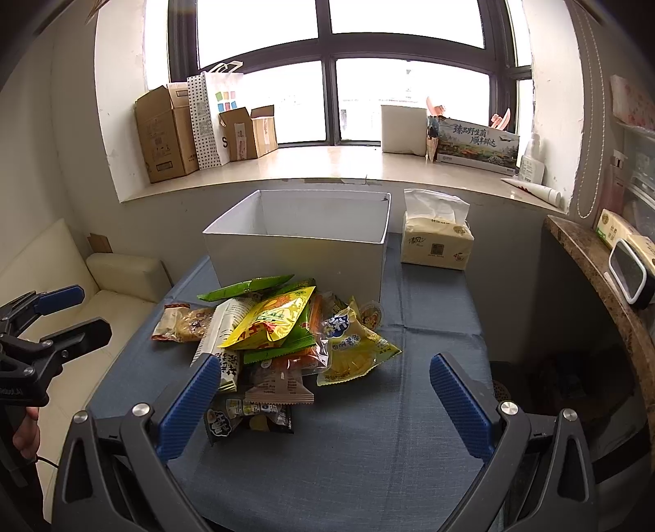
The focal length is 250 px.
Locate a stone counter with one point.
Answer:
[598, 270]

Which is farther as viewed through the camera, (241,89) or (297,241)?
(241,89)

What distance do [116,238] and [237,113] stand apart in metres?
0.758

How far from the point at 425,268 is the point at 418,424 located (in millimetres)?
305

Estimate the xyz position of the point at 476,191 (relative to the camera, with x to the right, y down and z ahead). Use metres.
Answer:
(0.347, -0.208, 0.464)

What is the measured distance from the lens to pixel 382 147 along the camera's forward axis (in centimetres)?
78.4

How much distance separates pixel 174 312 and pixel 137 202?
618 millimetres

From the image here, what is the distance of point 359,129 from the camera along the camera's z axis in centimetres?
93.2

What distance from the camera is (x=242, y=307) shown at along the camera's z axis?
0.310 metres

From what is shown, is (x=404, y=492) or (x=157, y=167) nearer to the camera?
(x=404, y=492)

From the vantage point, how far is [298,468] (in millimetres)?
210

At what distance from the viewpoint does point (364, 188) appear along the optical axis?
53.0 cm

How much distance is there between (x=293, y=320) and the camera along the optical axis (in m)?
0.249

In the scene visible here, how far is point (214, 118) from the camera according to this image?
0.724m

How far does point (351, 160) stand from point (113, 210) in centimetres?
96.1

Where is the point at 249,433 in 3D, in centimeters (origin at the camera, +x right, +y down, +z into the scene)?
(-8.4, 17.1, 24.2)

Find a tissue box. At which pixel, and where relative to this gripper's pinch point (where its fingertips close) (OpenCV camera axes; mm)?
(436, 242), offset (207, -112, 296)

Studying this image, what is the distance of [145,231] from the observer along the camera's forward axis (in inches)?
30.14

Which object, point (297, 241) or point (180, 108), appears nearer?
point (297, 241)
